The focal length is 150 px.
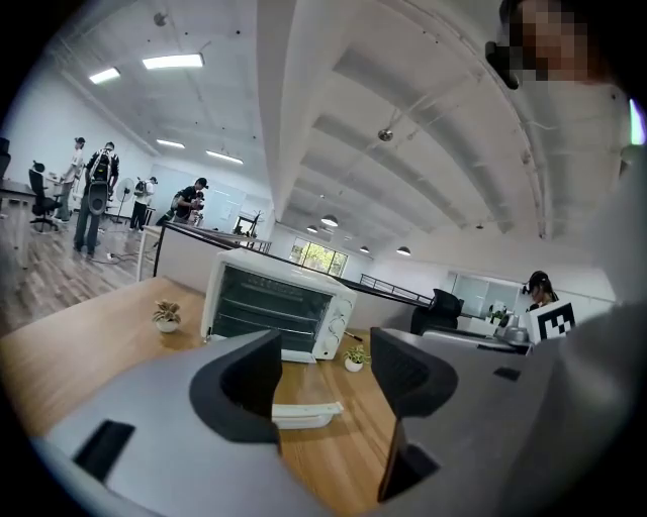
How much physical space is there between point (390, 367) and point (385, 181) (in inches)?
173.04

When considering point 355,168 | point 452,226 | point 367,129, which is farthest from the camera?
point 452,226

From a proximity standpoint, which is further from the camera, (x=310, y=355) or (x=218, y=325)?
(x=310, y=355)

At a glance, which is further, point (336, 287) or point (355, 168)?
point (355, 168)

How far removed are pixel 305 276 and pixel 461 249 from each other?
5.70 meters

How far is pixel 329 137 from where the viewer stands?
9.208 feet

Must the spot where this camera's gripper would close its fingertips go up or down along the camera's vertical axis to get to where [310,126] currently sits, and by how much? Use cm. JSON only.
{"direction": "up", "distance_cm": 258.8}

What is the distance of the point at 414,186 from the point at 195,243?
4301 millimetres

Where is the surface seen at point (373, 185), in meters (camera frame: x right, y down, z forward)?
(1.312, -1.980, 3.977)

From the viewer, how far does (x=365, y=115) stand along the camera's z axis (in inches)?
82.21

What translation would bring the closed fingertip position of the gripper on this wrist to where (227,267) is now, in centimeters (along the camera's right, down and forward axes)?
(-26.6, -2.3, 24.6)

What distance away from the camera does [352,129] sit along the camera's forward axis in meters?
2.51

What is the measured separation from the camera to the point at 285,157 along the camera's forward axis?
204.2cm

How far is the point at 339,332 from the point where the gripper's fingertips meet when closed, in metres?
0.40

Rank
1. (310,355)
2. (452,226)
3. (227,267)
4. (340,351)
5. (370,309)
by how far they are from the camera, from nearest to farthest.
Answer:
(227,267), (310,355), (340,351), (370,309), (452,226)

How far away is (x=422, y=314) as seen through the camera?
31.37 inches

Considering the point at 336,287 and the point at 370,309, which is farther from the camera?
the point at 370,309

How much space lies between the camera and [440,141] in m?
1.81

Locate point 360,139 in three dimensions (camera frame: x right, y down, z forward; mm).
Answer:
(708, -2454, 2737)

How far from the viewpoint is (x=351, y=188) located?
4416mm

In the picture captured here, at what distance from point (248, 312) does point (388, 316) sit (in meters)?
0.84

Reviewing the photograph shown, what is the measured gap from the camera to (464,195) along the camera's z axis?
9.373ft

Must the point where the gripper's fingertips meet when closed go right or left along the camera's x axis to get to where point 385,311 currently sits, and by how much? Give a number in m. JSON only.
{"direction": "right", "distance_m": 0.365}

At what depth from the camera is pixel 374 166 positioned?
3.28 metres

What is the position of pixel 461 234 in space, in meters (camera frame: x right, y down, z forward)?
(4.434, -0.679, 4.044)

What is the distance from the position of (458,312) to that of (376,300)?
63.4 cm

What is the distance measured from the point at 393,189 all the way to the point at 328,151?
2.03 metres
